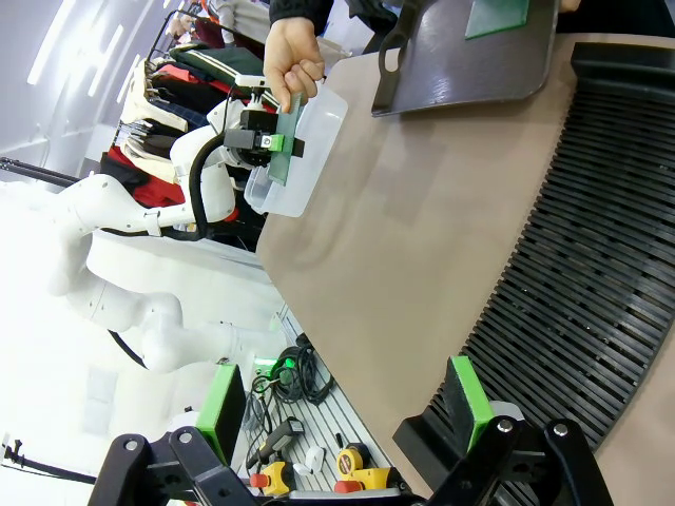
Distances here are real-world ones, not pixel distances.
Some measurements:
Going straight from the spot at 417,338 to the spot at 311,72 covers 0.38 m.
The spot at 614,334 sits 0.25 m from the camera.
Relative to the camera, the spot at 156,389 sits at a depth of 2.00 m.
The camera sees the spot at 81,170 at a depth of 4.77 m.
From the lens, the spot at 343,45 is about 3.14 m away.
